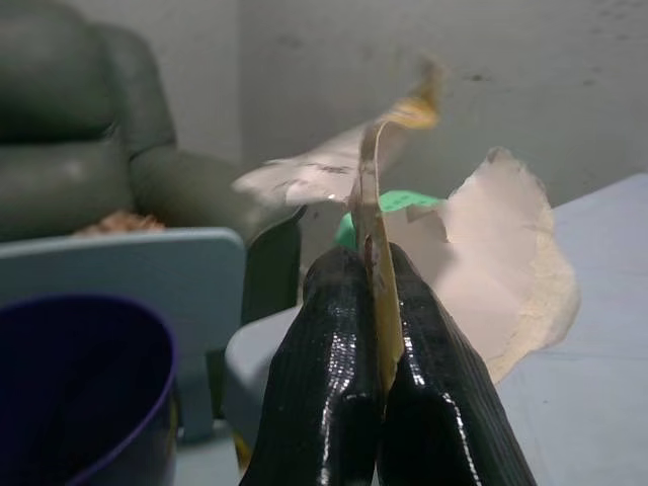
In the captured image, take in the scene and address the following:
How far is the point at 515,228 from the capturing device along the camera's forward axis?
5.70 inches

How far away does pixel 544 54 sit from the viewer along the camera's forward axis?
0.823 metres

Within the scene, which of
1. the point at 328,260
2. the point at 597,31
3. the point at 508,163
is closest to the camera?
the point at 328,260

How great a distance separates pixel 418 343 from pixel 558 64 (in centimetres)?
95.4

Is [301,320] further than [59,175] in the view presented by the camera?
No

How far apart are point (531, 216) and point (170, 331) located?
1.356 ft

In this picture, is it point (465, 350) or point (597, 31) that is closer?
point (465, 350)

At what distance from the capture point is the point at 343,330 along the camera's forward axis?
64 millimetres

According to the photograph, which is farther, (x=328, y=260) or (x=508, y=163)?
(x=508, y=163)

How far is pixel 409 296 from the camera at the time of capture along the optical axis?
7.0 cm

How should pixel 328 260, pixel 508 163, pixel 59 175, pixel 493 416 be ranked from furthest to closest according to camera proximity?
pixel 59 175 → pixel 508 163 → pixel 328 260 → pixel 493 416

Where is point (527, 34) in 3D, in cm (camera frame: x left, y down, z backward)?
(-41.4, -40.8, -82.8)

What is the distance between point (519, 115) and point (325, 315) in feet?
3.037

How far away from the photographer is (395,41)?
3.260 feet

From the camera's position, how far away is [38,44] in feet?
3.138

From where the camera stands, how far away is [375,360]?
0.209ft

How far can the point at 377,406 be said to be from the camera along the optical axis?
0.198ft

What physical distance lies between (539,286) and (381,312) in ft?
0.321

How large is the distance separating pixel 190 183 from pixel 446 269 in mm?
914

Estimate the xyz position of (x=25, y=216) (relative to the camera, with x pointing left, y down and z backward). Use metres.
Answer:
(0.674, -0.047, -0.934)

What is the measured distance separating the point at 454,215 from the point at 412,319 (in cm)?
8.4

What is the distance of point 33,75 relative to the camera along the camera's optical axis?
3.094 feet

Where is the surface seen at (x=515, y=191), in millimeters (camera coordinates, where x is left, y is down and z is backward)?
(-70, -16, -148)
